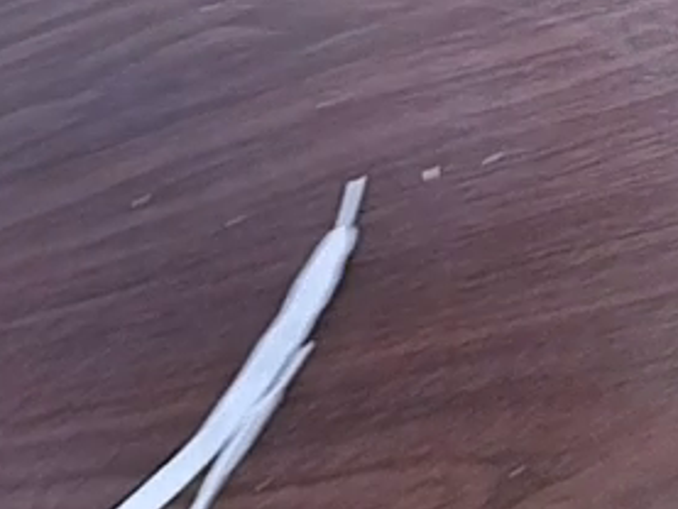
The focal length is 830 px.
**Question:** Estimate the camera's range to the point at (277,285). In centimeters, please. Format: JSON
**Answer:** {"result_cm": 28.4}

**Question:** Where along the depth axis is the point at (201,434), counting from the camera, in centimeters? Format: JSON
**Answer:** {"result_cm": 26.7}

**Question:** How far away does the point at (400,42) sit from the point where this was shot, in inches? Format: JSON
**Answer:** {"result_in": 12.5}

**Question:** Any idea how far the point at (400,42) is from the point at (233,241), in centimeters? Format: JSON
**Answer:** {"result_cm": 10.2}

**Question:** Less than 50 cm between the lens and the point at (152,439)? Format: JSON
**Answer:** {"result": true}

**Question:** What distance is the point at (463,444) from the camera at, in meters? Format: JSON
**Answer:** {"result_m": 0.258}

